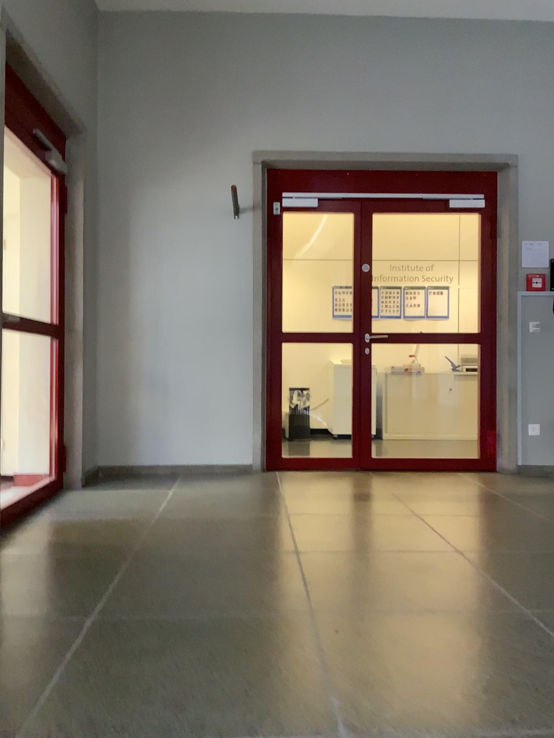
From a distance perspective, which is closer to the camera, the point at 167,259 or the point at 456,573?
the point at 456,573

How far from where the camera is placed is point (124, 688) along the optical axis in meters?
1.54

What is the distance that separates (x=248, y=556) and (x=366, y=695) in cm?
114

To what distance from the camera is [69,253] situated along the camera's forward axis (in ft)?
13.6

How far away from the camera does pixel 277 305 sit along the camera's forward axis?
4812 mm

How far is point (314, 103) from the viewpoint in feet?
16.1

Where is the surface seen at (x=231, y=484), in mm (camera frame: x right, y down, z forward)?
(-315, 864, 4273)

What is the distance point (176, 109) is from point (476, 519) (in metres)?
3.72

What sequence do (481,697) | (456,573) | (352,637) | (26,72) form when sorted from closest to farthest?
(481,697), (352,637), (456,573), (26,72)

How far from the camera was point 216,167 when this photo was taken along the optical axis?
476 cm

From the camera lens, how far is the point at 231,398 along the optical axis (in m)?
4.73

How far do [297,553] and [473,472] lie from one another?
96.2 inches

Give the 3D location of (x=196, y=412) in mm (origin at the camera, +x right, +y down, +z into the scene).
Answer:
(-614, 396, 4711)

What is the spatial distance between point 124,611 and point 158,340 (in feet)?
9.51

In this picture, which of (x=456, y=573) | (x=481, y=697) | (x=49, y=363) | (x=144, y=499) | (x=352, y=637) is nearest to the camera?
(x=481, y=697)

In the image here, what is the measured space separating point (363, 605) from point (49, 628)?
3.33ft

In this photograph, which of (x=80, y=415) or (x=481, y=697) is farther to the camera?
(x=80, y=415)

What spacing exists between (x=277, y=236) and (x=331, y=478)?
1.92 m

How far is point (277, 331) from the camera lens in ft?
15.8

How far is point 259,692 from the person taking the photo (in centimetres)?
153

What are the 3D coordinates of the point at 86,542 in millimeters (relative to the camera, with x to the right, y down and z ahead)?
(-868, 831, 2801)

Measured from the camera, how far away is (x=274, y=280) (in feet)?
15.7

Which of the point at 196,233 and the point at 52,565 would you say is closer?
the point at 52,565
